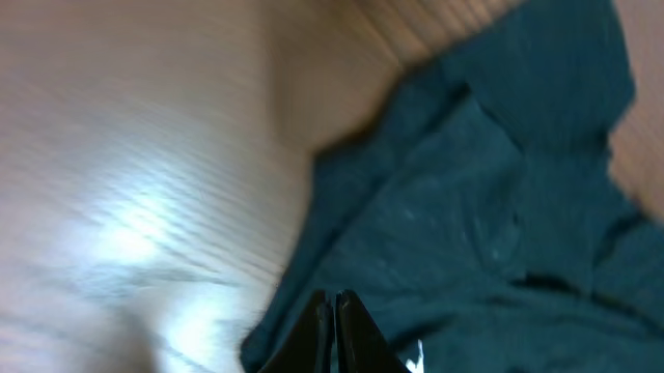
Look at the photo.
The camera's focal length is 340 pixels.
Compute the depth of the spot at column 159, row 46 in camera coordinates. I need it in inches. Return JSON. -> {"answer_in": 7.2}
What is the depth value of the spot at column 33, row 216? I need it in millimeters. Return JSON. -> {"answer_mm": 186}
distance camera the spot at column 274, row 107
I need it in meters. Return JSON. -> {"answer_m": 0.207}
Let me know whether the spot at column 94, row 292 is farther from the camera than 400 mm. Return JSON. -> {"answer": false}
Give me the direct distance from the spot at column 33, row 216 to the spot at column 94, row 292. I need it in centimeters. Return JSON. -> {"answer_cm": 5.7}
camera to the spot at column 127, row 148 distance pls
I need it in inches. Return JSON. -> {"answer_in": 7.5}
